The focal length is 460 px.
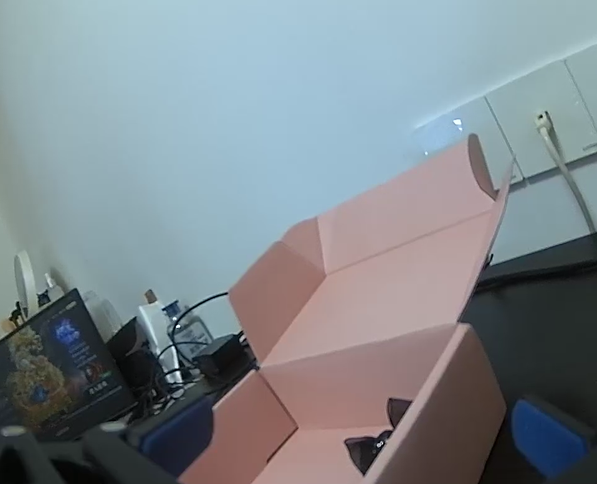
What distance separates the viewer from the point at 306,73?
1.686ft

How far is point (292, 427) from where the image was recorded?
0.326 meters

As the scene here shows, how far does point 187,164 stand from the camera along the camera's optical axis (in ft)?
2.312

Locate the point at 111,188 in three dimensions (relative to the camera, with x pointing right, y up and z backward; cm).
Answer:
(-38.2, 11.5, -88.3)

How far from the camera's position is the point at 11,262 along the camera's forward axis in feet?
4.767

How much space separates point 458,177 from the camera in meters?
0.306

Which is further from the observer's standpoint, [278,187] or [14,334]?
[14,334]

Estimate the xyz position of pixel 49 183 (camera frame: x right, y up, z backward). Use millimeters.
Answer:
(-661, 166, -1089)

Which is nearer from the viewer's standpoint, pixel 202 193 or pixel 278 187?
pixel 278 187

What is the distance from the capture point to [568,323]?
0.841 feet

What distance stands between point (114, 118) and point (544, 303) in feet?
2.519

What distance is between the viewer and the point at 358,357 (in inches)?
10.18

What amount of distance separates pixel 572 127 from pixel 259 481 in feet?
1.269

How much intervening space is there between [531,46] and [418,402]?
0.343m

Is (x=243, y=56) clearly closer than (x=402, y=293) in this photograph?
No

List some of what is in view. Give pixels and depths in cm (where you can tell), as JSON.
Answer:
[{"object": "bow", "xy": [373, 445]}, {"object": "laptop", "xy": [46, 370], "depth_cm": 75.8}, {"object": "box", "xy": [439, 426], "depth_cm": 17.0}]

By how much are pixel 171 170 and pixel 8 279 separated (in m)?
1.118

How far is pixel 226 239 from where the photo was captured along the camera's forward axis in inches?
28.01
